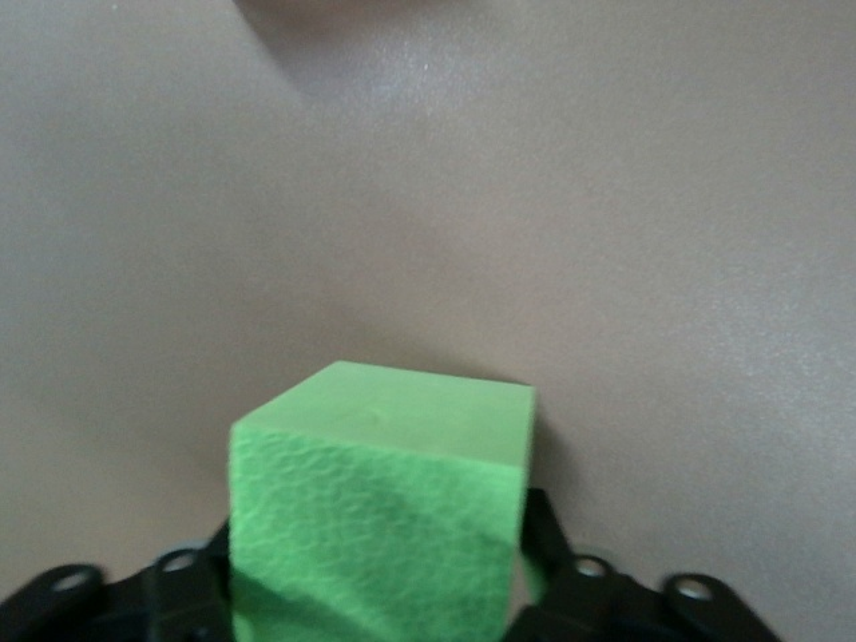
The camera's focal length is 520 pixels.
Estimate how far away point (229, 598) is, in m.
0.11
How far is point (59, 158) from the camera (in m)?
0.17
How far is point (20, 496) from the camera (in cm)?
19.0
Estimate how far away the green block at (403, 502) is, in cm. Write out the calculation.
True size ≈ 5.8 cm
Edges: (232, 502), (522, 502)
Apparent size = 522 − 232 = 290 px
Distance from the camera = focal length × true size / apparent size = 520 × 5.8 / 290 = 10.4 cm
